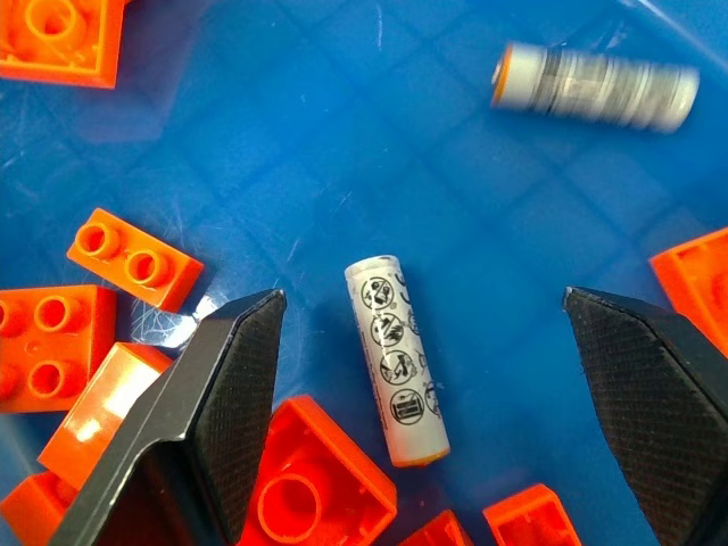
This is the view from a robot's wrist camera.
- i need the depth for the small silver-grey metal battery near (398, 360)
[centimeters]
- The camera is 10.7 cm from the small silver-grey metal battery near (398, 360).
- point (367, 120) or point (112, 358) nearer to camera
- Going with point (112, 358).
- Estimate depth: point (187, 209). [centimeters]
- 13.0 cm.
- What depth would a depth sensor at the camera report for point (272, 349), in centimeters?
- I'd estimate 9.0 cm.
- Based on this photo, what's the distance between point (367, 120) and the small silver-grey metal battery near (398, 360), in centimeters?
- They're about 7.2 cm apart.
- Compared with point (24, 58), is point (685, 526) closer to the camera?
- Yes.
- Point (527, 289) — depth, in centimeters?
- Maybe 12.1 cm.
